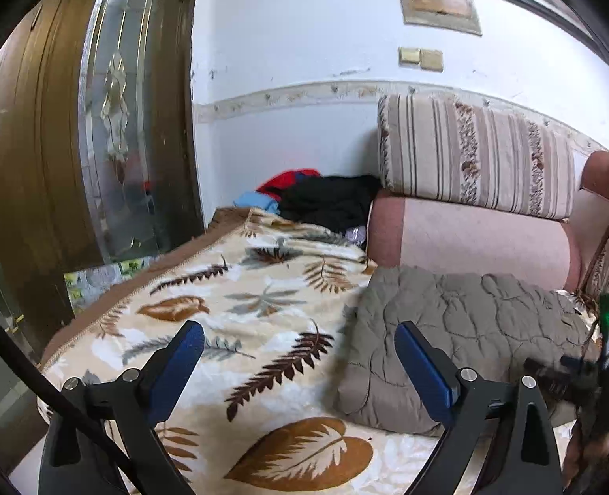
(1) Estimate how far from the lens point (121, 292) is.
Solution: Around 50cm.
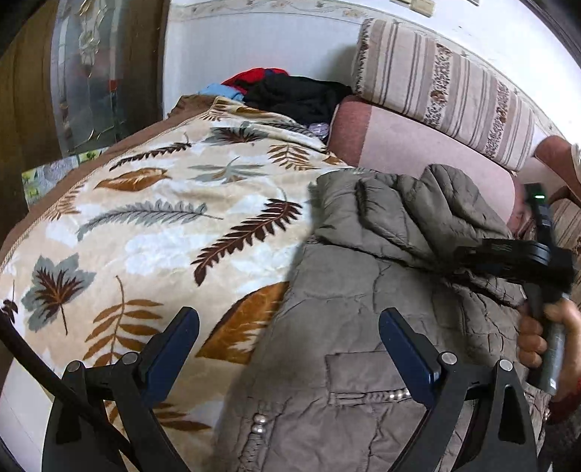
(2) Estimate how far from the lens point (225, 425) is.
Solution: Around 14cm.
